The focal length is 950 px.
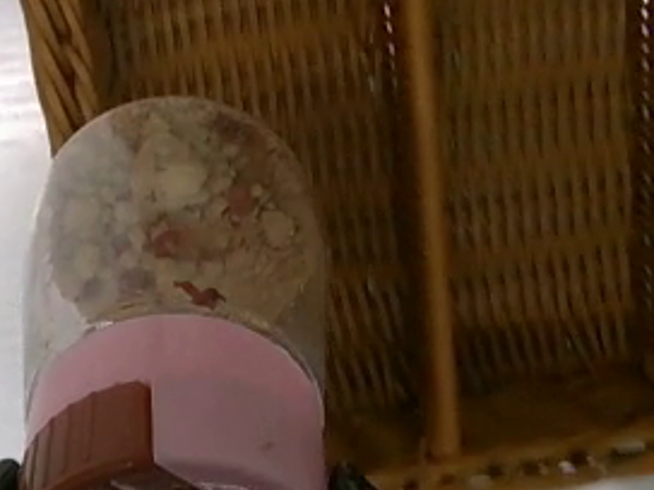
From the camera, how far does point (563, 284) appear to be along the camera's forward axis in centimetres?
35.0

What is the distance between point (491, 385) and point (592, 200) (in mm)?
74

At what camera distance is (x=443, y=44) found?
0.328 meters

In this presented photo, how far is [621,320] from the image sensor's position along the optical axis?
0.355 meters

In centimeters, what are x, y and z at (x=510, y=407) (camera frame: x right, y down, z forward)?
(6.4, 5.7, 33.6)

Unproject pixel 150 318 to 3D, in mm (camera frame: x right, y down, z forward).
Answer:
(-24, 10, 126)

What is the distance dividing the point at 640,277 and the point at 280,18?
15.3cm

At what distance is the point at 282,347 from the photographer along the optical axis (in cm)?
13.0

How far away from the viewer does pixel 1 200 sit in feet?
1.050

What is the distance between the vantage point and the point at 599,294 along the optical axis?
0.353 meters

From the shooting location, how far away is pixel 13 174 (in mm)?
319

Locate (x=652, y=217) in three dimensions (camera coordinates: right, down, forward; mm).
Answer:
(108, -8, 334)

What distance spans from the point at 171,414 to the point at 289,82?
8.77 inches

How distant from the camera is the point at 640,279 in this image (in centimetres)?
34.5

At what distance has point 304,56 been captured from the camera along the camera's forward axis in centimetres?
32.1
